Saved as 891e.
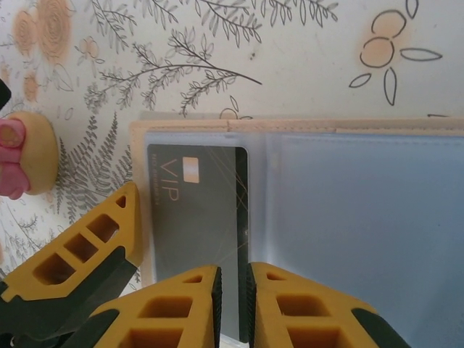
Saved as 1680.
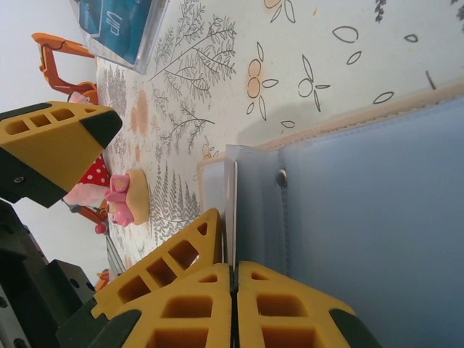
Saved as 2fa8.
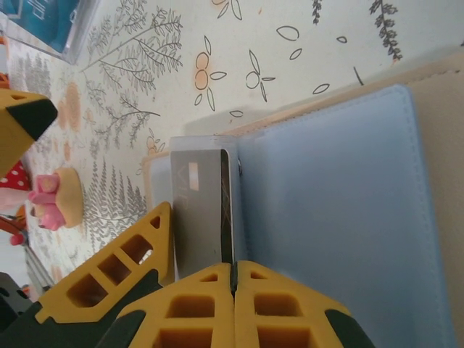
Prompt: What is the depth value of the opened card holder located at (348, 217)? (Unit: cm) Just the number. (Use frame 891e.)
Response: 9

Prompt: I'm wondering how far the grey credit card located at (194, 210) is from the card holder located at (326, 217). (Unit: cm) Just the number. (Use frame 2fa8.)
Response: 5

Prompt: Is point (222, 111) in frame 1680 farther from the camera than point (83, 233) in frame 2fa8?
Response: No

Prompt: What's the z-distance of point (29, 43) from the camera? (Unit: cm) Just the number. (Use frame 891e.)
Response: 20

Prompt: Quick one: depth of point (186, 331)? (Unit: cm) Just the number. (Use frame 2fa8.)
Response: 6

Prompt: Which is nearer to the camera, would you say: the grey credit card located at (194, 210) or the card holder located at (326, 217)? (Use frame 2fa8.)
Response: card holder

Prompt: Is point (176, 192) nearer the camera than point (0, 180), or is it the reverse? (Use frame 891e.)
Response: point (176, 192)

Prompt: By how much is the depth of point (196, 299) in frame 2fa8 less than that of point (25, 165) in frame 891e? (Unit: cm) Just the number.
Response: 12

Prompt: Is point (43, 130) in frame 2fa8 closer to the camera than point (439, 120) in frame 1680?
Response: No

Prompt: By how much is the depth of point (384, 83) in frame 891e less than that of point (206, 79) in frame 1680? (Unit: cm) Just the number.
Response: 8

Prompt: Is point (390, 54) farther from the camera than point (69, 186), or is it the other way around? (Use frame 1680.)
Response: point (69, 186)

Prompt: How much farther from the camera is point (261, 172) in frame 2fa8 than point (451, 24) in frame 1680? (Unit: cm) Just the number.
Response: 4

